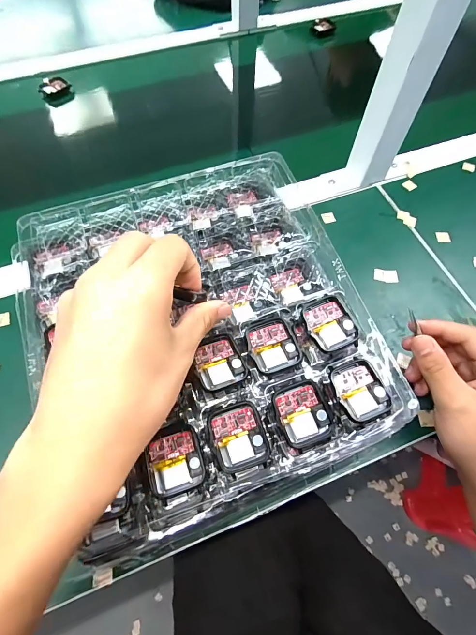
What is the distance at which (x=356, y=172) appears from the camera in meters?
0.436

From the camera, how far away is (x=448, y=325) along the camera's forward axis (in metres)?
0.279

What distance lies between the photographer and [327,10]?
64.5cm

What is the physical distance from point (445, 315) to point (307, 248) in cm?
19.0

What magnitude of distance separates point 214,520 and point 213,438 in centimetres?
9.6

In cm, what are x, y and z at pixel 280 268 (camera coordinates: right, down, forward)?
(3.9, -4.4, 29.9)

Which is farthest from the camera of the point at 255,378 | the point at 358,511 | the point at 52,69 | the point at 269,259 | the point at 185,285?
the point at 358,511

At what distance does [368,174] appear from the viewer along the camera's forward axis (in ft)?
1.433

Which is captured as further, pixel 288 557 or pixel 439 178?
pixel 439 178

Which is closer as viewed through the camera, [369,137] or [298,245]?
[298,245]

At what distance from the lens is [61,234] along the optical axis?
1.035 feet

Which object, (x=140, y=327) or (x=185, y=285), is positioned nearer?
(x=140, y=327)

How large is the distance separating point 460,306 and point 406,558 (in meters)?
0.843

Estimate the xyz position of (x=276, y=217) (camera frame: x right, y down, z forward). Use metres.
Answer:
(0.038, -0.097, 0.324)

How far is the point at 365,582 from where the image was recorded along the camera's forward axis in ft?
1.246

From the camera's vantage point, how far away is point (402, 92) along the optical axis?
34.1 cm

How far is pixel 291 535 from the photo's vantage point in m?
0.394

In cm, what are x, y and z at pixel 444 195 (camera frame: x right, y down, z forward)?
(27.9, -16.5, 45.0)

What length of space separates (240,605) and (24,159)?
135.8 centimetres

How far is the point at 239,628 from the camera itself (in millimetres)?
350

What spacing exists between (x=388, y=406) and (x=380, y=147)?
0.311 meters

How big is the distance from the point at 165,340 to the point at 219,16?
83.9 cm

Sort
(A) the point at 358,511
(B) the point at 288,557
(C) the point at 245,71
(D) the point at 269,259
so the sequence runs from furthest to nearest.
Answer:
(A) the point at 358,511
(C) the point at 245,71
(B) the point at 288,557
(D) the point at 269,259
